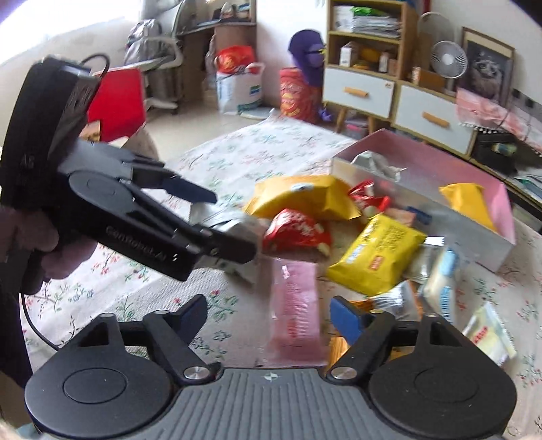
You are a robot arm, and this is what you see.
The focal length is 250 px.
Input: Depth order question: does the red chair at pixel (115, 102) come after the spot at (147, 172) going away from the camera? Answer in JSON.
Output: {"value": true}
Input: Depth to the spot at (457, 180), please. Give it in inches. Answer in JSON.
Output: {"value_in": 13.6}
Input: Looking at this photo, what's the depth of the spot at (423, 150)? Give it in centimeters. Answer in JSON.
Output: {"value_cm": 36.7}
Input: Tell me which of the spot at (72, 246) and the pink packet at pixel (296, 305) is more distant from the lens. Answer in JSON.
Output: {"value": "pink packet at pixel (296, 305)"}
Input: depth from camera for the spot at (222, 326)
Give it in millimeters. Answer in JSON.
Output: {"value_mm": 185}
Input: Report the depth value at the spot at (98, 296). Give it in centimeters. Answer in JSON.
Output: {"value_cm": 19.6}
